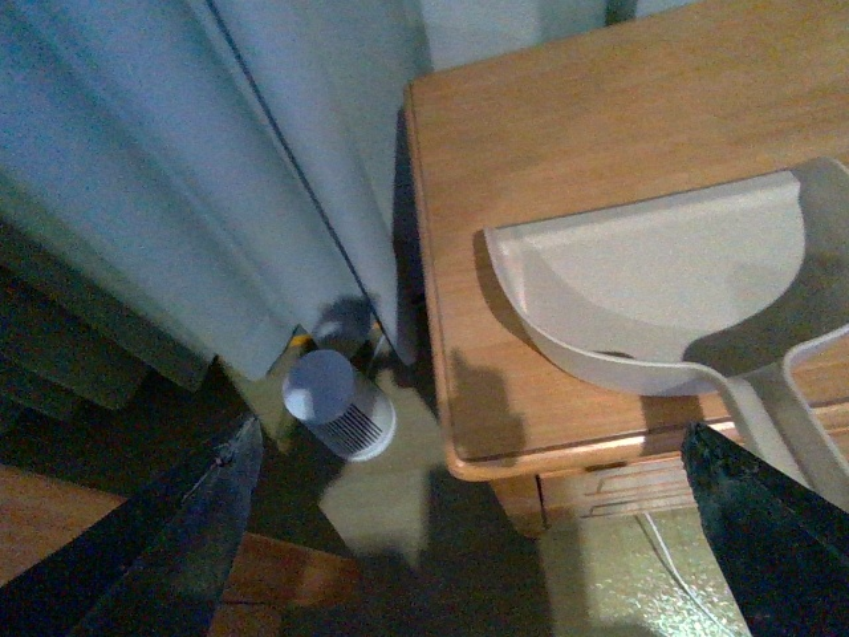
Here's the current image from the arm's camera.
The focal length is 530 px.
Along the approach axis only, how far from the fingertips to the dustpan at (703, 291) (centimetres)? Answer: 24.0cm.
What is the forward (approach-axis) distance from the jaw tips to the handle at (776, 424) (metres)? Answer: 0.113m.
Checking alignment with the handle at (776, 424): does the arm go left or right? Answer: Right.
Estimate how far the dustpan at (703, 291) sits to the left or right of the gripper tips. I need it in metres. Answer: Right: 0.180m.
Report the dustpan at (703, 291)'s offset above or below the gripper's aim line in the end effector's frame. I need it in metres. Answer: Down: 0.087m.
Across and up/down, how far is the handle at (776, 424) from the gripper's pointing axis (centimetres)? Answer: Right: 15.7cm; down: 9.4cm.
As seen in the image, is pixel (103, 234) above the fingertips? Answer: Yes.
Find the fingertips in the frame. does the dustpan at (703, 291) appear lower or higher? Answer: Higher.
